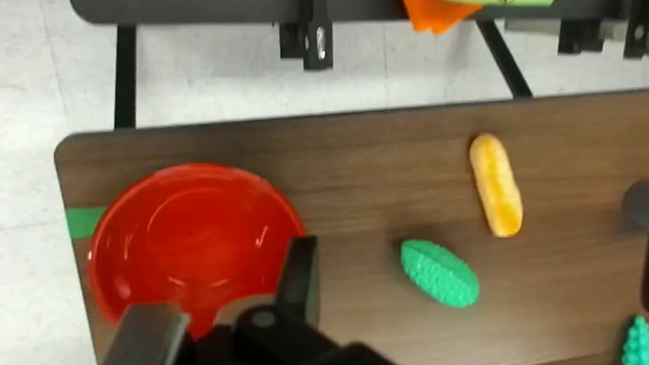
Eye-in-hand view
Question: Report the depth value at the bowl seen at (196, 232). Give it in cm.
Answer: 50.0cm

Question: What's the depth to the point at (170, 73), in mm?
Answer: 1117mm

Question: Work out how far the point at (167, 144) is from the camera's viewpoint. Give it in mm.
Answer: 475mm

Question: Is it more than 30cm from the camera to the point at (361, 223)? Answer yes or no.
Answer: yes

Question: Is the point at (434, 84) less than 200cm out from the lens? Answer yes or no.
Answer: yes

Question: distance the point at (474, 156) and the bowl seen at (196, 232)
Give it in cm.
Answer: 24.0cm

